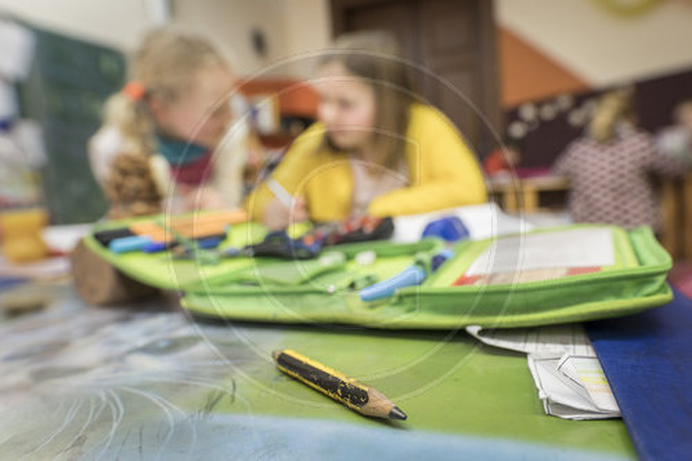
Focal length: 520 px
Of the spot at (345, 114) and the pencil located at (338, 385), the more remote from the camera is the spot at (345, 114).
Relative to the camera, the blue pen located at (404, 278) sits at a depth of 0.29 m.
The white paper located at (559, 368) is at a depth of 0.22 m.
